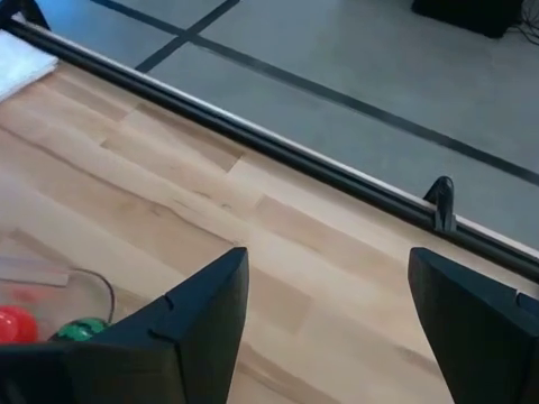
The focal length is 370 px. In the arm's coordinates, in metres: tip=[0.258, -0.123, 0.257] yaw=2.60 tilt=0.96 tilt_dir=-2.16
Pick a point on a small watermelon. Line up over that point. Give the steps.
Small watermelon: pixel (82, 329)
Where the gripper would land: (296, 385)
Gap right in the picture ≈ -0.174 m
Gap up in the picture ≈ 0.029 m
Picture right, in the arm's axes = (cos(yaw), sin(yaw)) = (cos(2.60), sin(2.60)) = (-0.857, 0.516)
Picture up, in the arm's axes = (-sin(yaw), cos(yaw)) = (-0.516, -0.857)
Move = gap right · picture right + gap up · picture up = -0.174 · (-0.857, 0.516) + 0.029 · (-0.516, -0.857) = (0.134, -0.115) m
Target = tip + move = (0.258, -0.123) + (0.134, -0.115) = (0.392, -0.238) m
Length of the move = √(0.134² + (-0.115)²) = 0.177 m
Already lined up (within 0.02 m)? 0.177 ≥ 0.02, so no
